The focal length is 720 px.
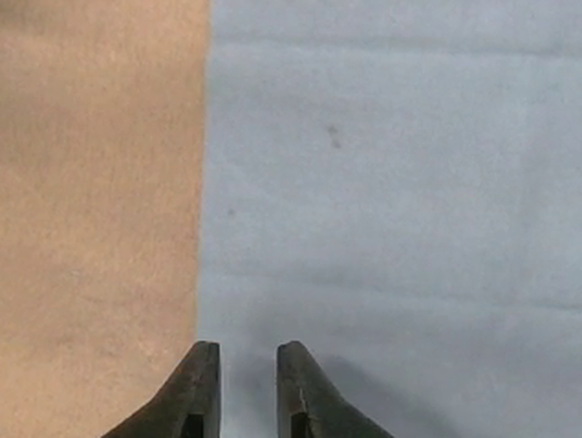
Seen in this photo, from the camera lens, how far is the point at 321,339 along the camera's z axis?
0.161 metres

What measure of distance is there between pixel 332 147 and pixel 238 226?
27 millimetres

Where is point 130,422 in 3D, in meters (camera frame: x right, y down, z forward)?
(-0.022, 0.028, 0.098)

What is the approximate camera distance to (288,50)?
15.4 centimetres

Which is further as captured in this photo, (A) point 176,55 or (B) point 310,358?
(A) point 176,55

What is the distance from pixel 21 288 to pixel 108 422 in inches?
1.55

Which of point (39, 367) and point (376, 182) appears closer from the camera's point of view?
point (376, 182)

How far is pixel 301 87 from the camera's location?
0.154 metres

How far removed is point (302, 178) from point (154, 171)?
0.111 feet

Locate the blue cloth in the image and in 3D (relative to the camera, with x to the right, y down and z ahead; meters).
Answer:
(535, 123), at (0.048, -0.019, 0.147)

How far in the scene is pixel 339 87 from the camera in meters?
0.153

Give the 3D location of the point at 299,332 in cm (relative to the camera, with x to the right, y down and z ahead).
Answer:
(0.2, 2.6, 16.1)

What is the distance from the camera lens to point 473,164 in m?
0.150

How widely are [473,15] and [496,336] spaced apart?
6.6 centimetres

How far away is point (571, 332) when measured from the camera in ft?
0.495

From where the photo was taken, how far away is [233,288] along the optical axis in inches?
6.40

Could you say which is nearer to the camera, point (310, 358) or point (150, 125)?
point (310, 358)

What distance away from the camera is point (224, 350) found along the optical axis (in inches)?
6.50
